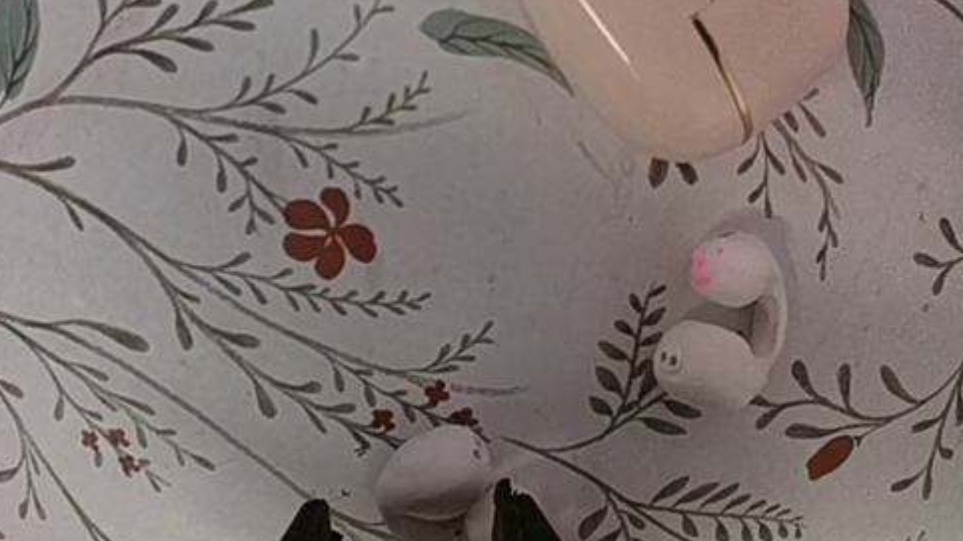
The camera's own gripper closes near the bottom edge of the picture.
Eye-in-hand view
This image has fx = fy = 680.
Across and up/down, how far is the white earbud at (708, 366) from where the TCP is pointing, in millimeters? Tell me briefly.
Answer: 43 mm right and 23 mm up, roughly.
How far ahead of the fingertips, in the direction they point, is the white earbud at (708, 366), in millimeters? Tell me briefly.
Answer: Approx. 8 mm.
